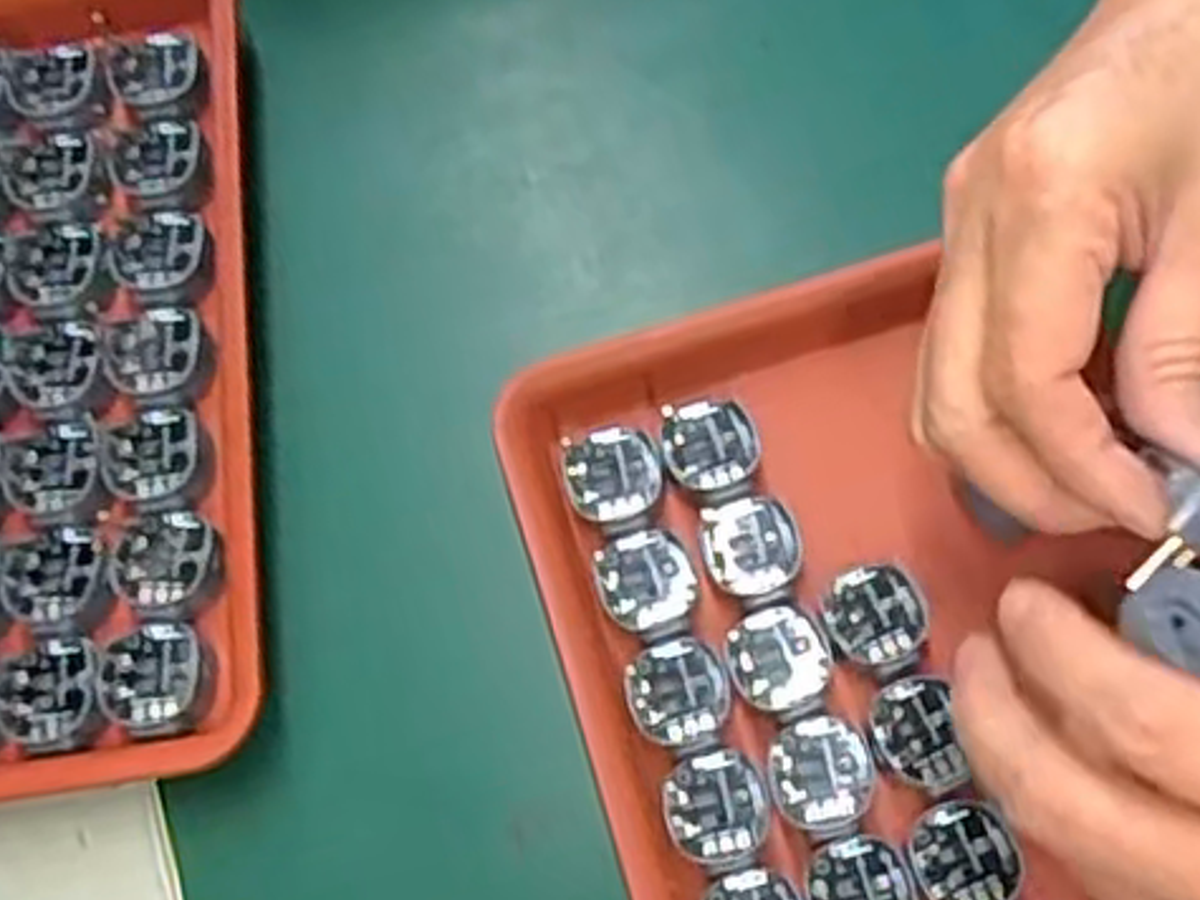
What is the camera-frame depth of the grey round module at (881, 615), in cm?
35.5
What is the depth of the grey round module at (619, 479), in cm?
36.6
